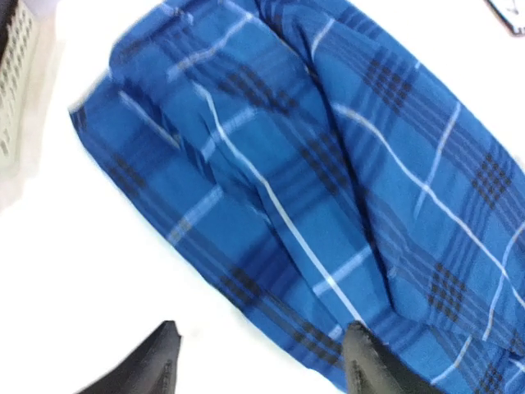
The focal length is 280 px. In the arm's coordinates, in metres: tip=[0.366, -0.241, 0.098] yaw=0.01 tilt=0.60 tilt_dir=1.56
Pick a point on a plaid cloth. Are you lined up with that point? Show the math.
Plaid cloth: pixel (326, 185)
Spot straight below the gripper: (259, 295)
Offset right in the image ≈ 0.044 m
Offset up in the image ≈ 0.072 m
Image right, in the arm's axes = (cos(yaw), sin(yaw)) = (cos(0.01), sin(0.01)) = (1.000, 0.010)
Image up, in the arm's axes = (-sin(yaw), cos(yaw)) = (-0.010, 1.000)
Move = offset right * image right + offset up * image up = 0.044 * (1.000, 0.010) + 0.072 * (-0.010, 1.000) = (0.043, 0.072) m
Goal = tip + move = (0.366, -0.241) + (0.043, 0.072) = (0.409, -0.169) m
Distance to move = sqrt(0.043^2 + 0.072^2) = 0.084 m
Lined up (within 0.02 m)? 0.084 >= 0.02, so no
